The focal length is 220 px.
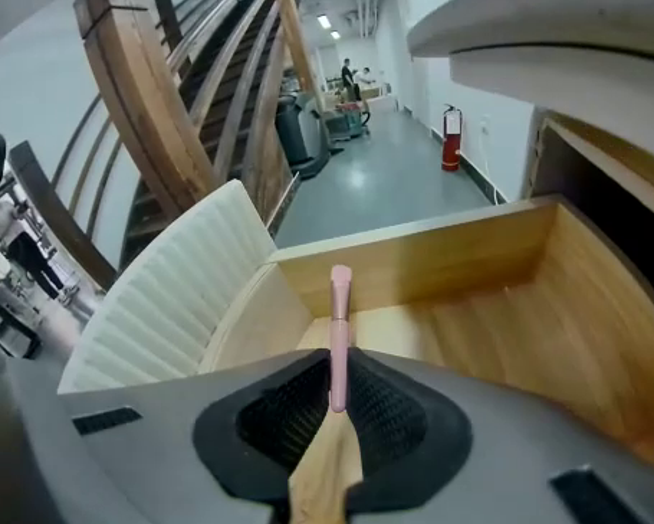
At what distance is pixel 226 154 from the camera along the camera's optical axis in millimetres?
831

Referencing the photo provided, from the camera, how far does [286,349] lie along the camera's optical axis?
0.676ft

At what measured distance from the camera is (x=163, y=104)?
0.446m

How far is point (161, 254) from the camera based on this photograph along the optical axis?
0.395 feet

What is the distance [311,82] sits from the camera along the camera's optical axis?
1.899 metres

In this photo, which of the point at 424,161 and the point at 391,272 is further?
the point at 424,161

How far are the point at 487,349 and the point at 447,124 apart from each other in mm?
1581

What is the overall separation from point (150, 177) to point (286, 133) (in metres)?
1.353

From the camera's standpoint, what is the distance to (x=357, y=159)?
207.5cm

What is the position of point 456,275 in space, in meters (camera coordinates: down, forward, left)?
(0.015, 0.191, -0.125)

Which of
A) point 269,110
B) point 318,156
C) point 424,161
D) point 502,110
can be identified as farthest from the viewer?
point 318,156

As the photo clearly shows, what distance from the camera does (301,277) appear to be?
197mm

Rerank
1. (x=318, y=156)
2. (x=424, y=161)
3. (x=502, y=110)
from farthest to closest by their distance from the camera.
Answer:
(x=318, y=156)
(x=424, y=161)
(x=502, y=110)

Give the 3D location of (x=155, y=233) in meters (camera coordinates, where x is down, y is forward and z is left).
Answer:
(-0.180, 1.352, 1.241)

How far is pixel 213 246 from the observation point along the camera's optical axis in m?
0.150

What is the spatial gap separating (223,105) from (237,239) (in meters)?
1.960

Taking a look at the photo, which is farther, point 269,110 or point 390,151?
point 390,151

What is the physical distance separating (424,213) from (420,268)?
3.800 ft

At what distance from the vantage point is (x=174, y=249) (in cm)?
12.7

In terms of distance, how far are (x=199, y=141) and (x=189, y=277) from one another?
2.260ft

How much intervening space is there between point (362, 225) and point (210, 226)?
117.6cm

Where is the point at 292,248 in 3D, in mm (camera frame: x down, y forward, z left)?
(-12, 191, 31)
